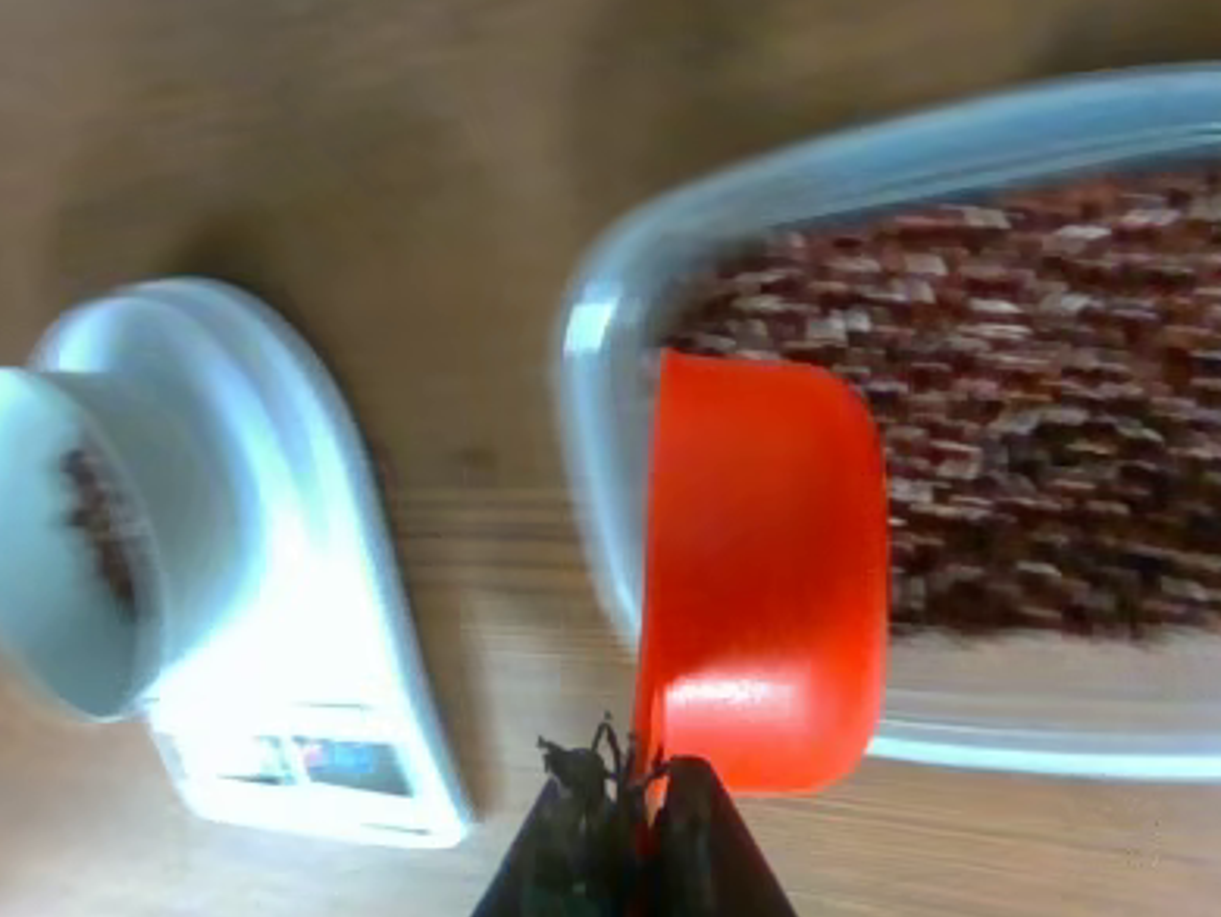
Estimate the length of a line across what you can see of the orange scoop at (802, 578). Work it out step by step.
Physical size ≈ 2.6 cm
Opposite edges: (647, 569), (887, 584)
Apparent size = √((887 - 647)² + (584 - 569)²) = 240 px
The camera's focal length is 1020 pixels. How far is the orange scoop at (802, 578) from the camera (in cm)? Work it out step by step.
Depth = focal length · physical size / apparent size = 1020 · 2.6 / 240 = 11.1 cm
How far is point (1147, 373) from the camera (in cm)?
19.0
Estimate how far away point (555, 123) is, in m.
0.293
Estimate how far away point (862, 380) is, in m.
0.212
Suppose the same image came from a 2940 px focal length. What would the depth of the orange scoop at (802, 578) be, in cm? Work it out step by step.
Depth = focal length · physical size / apparent size = 2940 · 2.6 / 240 = 31.9 cm
